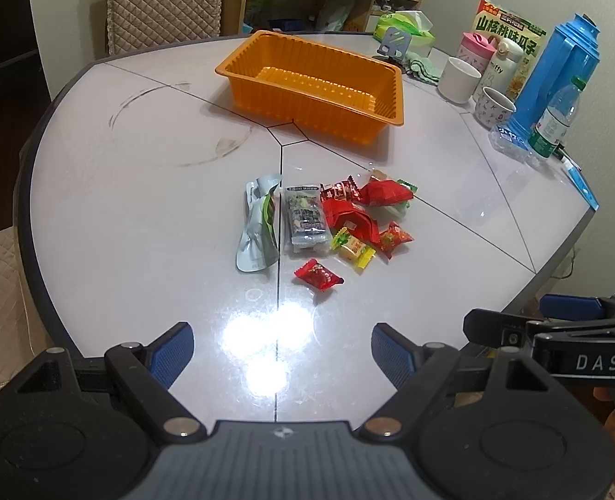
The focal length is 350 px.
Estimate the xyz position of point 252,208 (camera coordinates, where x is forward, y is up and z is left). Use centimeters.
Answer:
(36.9, 4.5, 6.0)

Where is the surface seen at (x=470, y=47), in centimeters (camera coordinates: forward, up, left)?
(64.6, 47.4, -39.8)

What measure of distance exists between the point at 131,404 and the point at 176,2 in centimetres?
131.8

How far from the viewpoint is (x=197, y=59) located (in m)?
0.561

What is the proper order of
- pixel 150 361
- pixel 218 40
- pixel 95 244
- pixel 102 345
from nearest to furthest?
pixel 150 361
pixel 102 345
pixel 95 244
pixel 218 40

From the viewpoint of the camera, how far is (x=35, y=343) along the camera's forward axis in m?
0.248

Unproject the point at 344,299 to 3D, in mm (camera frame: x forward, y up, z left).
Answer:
(344, -50, -38)

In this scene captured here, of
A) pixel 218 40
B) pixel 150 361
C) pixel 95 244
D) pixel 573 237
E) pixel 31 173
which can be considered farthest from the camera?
pixel 218 40

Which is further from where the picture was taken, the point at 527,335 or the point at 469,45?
the point at 469,45

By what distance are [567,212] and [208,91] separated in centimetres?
72.3

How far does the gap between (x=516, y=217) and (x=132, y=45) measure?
49.92 inches

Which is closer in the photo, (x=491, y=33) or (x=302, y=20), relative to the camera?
(x=491, y=33)

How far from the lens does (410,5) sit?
128.8cm

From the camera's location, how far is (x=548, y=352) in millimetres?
106

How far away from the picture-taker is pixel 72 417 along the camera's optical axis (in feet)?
0.172

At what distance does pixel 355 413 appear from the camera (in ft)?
0.924

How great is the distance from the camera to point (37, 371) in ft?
0.222

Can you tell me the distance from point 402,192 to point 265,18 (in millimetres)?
1394

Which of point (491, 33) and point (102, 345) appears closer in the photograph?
point (102, 345)

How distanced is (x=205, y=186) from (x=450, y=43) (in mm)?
1455

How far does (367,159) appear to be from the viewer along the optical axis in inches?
18.83

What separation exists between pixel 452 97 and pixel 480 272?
454 mm

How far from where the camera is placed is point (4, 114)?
1374 mm
